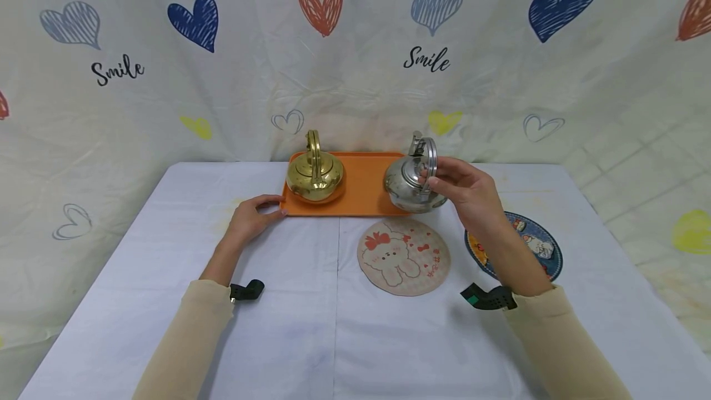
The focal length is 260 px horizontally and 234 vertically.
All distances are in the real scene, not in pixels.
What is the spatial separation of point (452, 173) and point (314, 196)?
11.24 inches

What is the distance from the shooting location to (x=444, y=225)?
1.796 feet

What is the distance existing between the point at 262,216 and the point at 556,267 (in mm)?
560

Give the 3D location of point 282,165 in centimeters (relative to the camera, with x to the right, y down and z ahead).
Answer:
(-17.1, -10.1, 69.1)

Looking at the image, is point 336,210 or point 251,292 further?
point 336,210

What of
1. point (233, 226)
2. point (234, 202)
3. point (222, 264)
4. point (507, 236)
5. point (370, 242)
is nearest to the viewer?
point (507, 236)

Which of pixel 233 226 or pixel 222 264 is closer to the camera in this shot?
pixel 222 264

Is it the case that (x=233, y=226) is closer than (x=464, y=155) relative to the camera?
Yes

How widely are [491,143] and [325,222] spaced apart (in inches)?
17.88

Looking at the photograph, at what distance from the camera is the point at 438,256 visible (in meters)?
0.504

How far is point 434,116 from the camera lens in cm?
60.0

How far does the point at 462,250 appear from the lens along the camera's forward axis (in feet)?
1.665

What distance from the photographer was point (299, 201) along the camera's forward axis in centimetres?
58.4

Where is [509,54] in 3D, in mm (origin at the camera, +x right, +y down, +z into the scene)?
(293, -292, 473)

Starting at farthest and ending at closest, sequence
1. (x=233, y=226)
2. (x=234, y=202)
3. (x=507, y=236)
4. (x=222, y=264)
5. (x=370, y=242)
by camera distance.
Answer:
1. (x=234, y=202)
2. (x=370, y=242)
3. (x=233, y=226)
4. (x=222, y=264)
5. (x=507, y=236)

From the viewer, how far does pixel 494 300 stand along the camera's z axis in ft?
1.145

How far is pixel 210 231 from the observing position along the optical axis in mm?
572

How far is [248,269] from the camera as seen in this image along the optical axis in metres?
0.504

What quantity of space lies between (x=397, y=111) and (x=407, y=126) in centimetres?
5.2

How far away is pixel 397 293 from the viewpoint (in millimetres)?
461

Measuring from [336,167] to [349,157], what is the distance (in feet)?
0.420

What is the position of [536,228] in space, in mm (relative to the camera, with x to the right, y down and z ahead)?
(391, 65, 540)

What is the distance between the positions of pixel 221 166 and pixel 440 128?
0.558m
